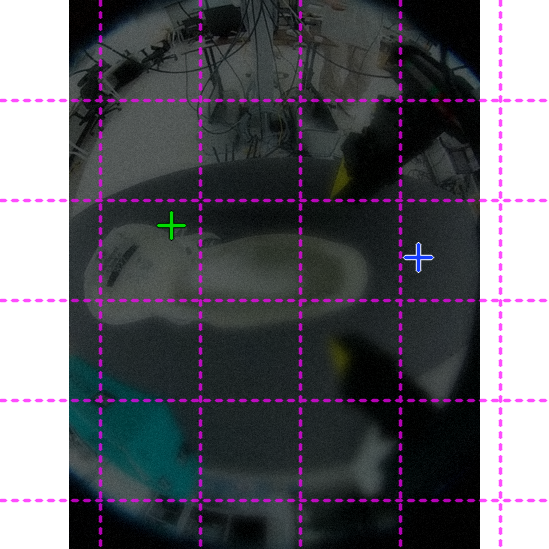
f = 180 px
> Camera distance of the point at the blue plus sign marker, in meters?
0.232 m
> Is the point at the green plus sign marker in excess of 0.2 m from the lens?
yes
